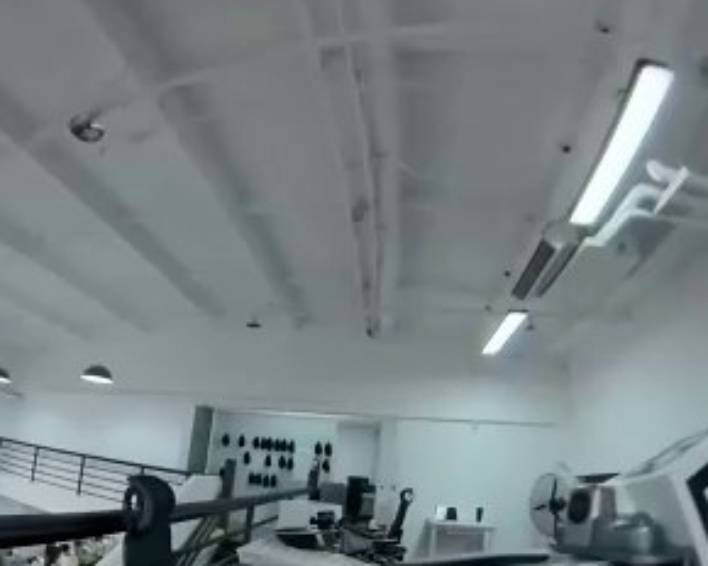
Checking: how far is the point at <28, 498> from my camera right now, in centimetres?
405.9
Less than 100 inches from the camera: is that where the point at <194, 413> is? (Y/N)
N.
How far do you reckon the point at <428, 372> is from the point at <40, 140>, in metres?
5.651
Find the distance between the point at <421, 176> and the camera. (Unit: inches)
124.9
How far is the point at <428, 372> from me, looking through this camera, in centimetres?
577.6
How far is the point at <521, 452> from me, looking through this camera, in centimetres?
513.3
